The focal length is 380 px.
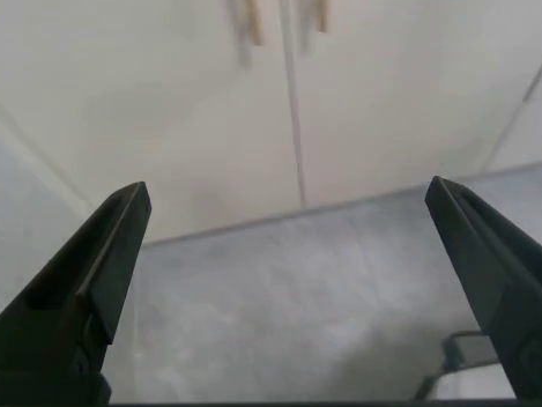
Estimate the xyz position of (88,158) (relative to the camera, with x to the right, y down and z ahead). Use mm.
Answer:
(-281, -68, 562)

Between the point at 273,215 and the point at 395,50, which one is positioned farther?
the point at 273,215

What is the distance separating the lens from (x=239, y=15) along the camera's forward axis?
1.390 ft

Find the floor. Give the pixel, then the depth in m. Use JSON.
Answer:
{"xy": [311, 296], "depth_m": 0.820}

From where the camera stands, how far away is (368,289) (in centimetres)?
81.5

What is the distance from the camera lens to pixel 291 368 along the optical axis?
29.71 inches

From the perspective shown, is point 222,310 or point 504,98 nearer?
point 504,98

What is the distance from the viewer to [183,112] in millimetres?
524

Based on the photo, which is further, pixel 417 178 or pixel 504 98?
pixel 417 178

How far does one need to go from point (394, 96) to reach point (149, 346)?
697 mm

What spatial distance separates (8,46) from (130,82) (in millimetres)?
133

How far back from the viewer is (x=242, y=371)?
0.759 m

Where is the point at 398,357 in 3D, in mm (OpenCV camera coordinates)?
(256, 312, 746)

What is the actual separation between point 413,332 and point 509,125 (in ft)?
1.435

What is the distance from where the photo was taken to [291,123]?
22.78 inches

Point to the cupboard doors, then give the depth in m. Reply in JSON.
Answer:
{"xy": [286, 101], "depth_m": 0.540}

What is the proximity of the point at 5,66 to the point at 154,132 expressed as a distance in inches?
7.58

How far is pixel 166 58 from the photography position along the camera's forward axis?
45.1 cm

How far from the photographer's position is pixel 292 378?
745mm
